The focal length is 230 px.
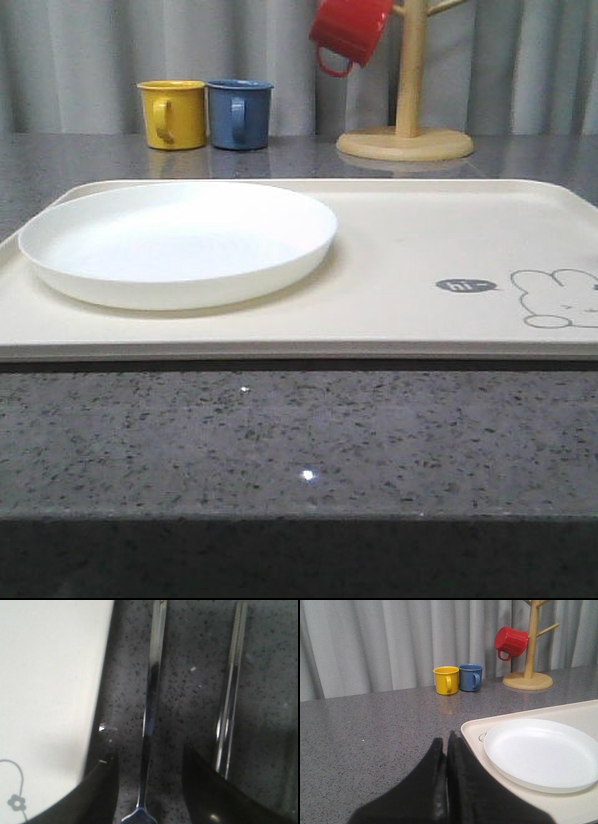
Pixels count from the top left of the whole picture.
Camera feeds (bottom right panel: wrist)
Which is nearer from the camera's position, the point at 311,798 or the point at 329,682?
the point at 311,798

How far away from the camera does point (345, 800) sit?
322 mm

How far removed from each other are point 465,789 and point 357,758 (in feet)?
1.260

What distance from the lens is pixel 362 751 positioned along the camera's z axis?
43.1 centimetres

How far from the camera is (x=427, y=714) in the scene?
1.844 ft

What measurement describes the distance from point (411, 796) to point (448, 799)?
39 mm

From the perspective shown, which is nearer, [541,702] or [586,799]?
[586,799]

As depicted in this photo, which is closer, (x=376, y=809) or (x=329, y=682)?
(x=376, y=809)

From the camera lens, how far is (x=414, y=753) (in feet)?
1.362

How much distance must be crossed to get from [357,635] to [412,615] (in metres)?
0.166

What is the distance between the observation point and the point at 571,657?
33.51 inches

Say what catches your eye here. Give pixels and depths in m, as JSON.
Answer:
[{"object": "tray", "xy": [473, 728], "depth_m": 0.485}]

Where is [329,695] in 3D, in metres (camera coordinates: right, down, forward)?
(-0.359, -0.020, 0.688)

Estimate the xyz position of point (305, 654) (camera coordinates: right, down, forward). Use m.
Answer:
(-0.405, -0.133, 0.647)

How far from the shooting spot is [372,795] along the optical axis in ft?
1.072

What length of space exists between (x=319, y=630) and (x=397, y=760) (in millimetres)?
447

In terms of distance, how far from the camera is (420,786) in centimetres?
7.3

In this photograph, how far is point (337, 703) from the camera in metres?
0.650
